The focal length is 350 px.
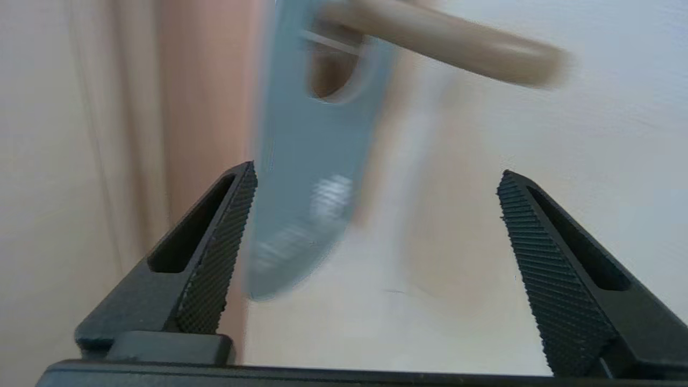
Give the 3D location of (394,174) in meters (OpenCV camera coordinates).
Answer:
(0.031, -0.012, 0.220)

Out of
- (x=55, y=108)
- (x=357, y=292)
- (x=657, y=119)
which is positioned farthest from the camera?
(x=55, y=108)

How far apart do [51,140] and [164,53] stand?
0.182m

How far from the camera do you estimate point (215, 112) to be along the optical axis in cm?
43.2

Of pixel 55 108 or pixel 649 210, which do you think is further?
pixel 55 108

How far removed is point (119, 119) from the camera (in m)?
0.486

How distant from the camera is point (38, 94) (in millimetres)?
400

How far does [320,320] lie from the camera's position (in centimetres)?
34.9

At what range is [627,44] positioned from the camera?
0.424 feet

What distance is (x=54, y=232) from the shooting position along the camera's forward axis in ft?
1.627

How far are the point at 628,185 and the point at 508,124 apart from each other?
2.17 inches

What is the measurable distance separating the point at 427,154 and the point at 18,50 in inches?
17.75

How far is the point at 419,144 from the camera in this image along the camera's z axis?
20.1cm

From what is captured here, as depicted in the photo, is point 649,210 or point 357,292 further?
point 357,292

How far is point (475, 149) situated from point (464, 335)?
126 millimetres

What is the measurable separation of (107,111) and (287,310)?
36.5 centimetres

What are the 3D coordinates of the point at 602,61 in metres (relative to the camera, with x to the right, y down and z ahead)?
(0.102, -0.052, 0.136)

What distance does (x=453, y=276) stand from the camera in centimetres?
21.8

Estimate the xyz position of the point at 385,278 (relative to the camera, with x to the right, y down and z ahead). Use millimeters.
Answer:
(30, 64, 261)

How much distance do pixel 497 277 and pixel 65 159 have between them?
541 millimetres

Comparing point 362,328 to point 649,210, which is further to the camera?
point 362,328

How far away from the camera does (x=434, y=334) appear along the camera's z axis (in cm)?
24.6

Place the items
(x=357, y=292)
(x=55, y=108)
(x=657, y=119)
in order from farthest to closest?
1. (x=55, y=108)
2. (x=357, y=292)
3. (x=657, y=119)
